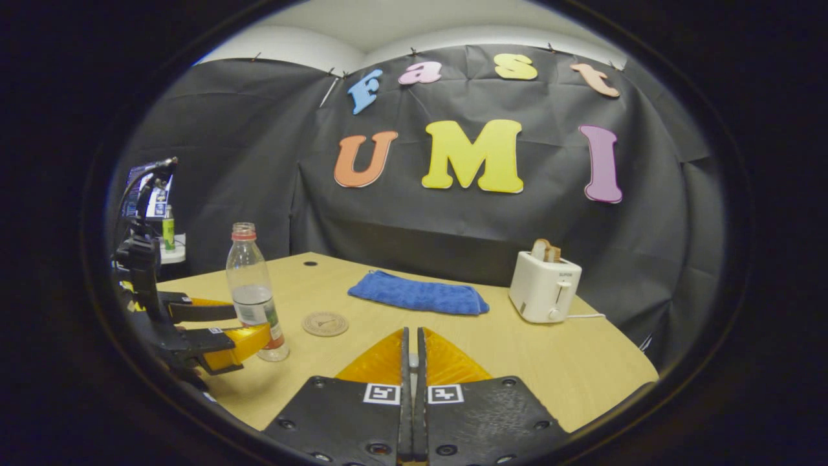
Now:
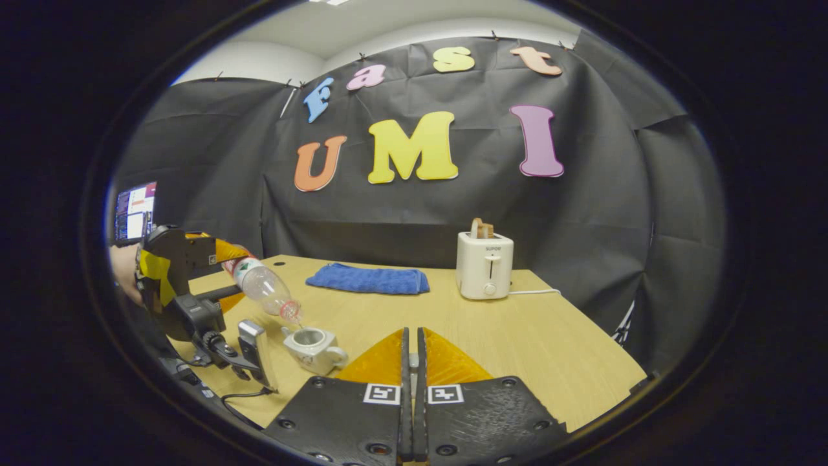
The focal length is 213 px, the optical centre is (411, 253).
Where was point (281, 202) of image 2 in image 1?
[317, 195]
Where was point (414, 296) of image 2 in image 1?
[474, 316]
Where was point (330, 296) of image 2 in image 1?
[380, 312]
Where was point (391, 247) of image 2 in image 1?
[440, 258]
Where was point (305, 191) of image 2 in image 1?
[346, 186]
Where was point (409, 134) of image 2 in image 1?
[472, 139]
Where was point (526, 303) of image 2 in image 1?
[579, 327]
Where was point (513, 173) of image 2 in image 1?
[578, 195]
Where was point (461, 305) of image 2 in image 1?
[521, 327]
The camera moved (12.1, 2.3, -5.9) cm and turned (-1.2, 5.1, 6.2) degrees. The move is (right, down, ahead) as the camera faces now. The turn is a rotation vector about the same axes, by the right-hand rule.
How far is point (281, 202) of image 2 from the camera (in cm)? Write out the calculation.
In image 1: (317, 195)
Lens distortion: too large to triangulate
Depth by eye: about 107.4 cm
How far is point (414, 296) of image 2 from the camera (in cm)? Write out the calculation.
In image 1: (474, 316)
Lens distortion: too large to triangulate
Depth by eye: about 54.9 cm
